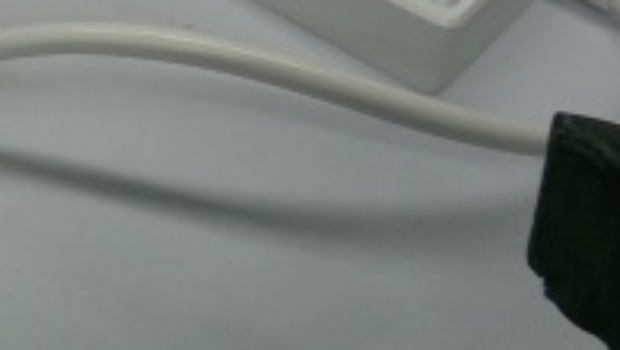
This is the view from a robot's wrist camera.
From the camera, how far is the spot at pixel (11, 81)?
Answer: 7.2 inches
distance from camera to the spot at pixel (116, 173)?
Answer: 6.6 inches
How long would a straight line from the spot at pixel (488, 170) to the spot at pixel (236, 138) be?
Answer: 2.4 inches
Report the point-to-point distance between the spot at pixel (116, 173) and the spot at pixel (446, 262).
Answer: 3.1 inches
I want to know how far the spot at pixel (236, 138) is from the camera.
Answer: 7.0 inches
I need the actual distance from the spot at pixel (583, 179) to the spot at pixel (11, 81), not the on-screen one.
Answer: 5.9 inches
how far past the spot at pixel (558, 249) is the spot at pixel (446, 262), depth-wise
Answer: 2.5 inches
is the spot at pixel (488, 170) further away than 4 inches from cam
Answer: Yes
